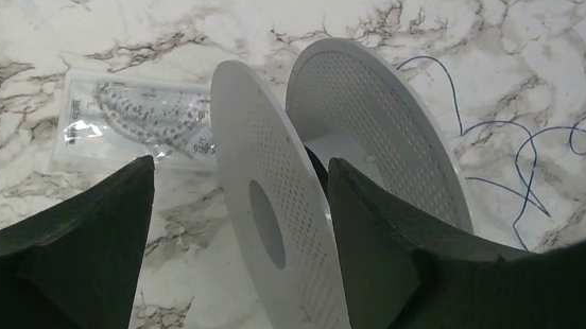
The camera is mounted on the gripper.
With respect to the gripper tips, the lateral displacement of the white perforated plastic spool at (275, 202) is 15 millimetres right.
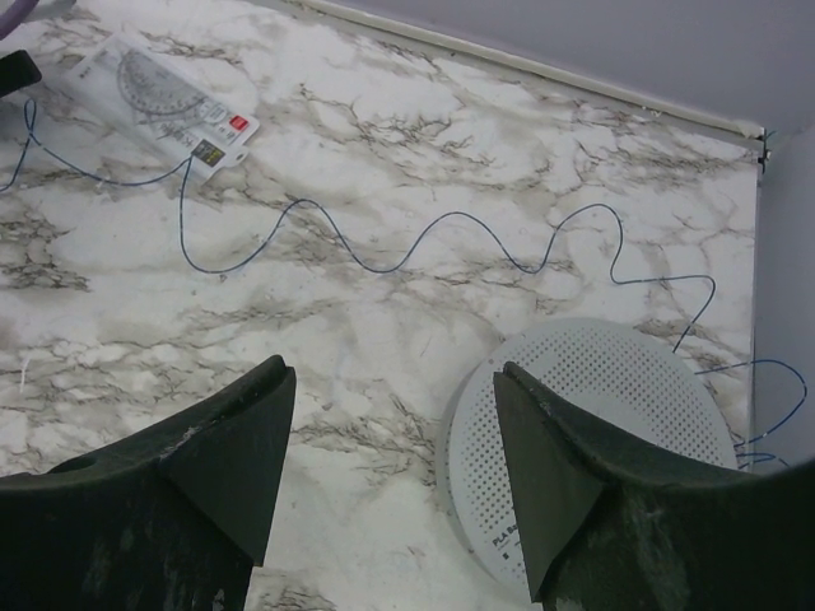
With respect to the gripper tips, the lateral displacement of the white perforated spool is 144 millimetres right.
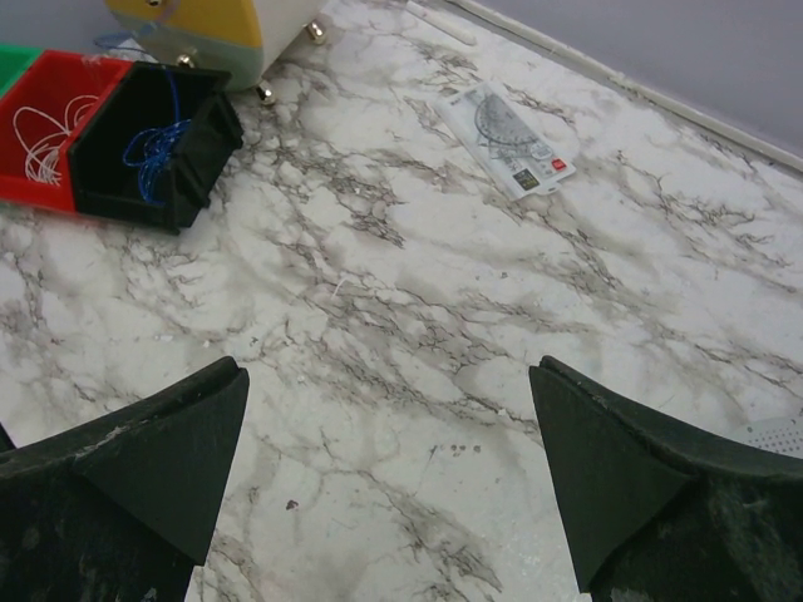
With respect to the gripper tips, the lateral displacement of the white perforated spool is 304 millimetres right.
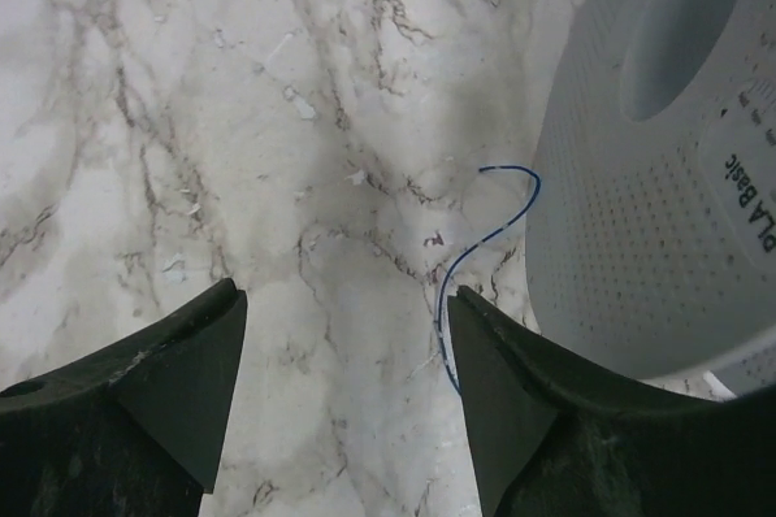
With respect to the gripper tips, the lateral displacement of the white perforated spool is 72 millimetres right.
